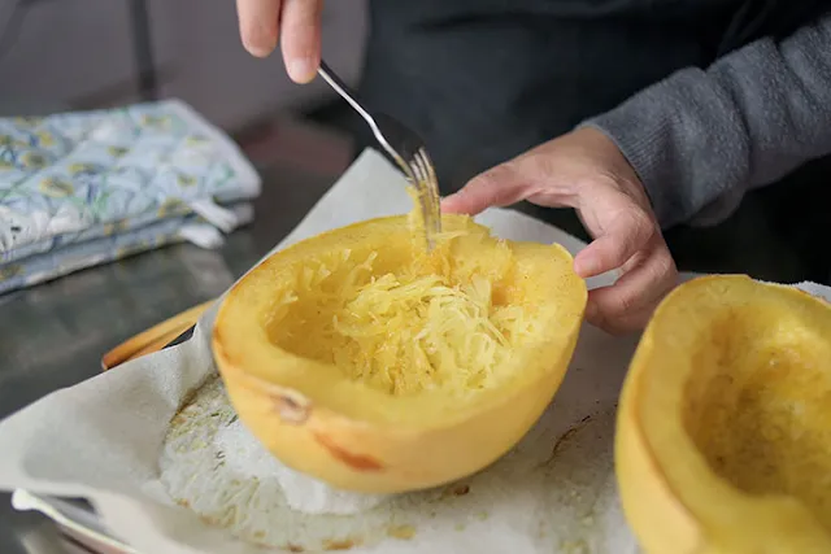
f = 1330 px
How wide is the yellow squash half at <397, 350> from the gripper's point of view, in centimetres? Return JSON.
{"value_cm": 13.4}
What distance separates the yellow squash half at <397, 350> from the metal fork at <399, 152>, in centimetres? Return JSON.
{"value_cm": 10.8}
